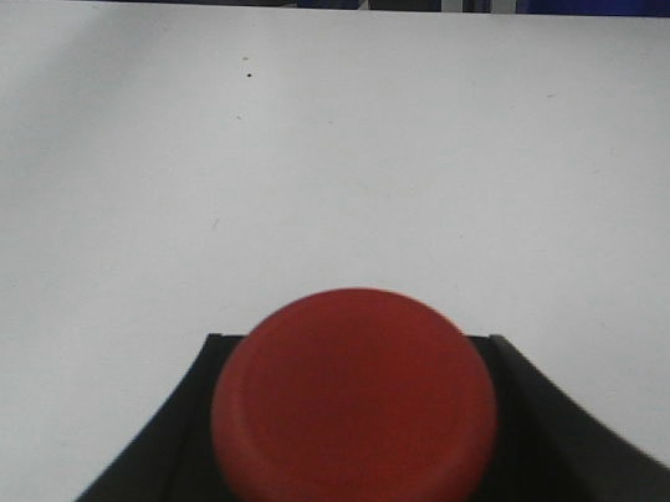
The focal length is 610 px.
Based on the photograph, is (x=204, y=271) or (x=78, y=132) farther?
(x=78, y=132)

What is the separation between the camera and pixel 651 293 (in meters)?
0.17

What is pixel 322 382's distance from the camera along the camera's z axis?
0.280ft

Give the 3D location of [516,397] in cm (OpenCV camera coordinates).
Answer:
(2.7, 2.1, 9.1)

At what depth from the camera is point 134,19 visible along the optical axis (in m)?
0.33

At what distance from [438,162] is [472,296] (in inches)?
2.38

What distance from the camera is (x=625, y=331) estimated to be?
0.531 feet

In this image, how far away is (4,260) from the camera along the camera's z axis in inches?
8.21

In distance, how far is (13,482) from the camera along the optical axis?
0.495 ft

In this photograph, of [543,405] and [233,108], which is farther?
[233,108]

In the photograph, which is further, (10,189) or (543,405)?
(10,189)

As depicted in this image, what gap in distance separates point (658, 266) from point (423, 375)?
0.12m

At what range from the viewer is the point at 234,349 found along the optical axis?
0.09 meters

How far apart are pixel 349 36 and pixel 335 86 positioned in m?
0.04

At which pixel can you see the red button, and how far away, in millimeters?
(354,411), 82 millimeters

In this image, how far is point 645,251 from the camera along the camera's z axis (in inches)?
7.02

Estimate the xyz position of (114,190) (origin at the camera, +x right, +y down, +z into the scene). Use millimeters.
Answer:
(-80, -22, 227)
